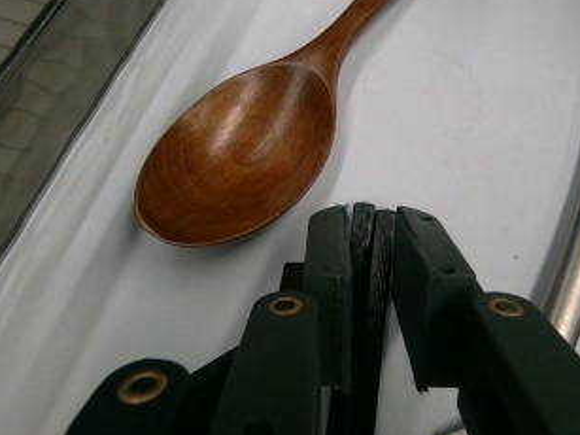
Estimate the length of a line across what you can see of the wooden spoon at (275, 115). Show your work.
Real size ≈ 3.7 cm
Opposite edges: (241, 72), (320, 171)
Apparent size = sqrt((320 - 241)^2 + (171 - 72)^2) = 127 px
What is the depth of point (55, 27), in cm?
10.4
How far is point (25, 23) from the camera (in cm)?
13.6
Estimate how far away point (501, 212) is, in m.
0.123
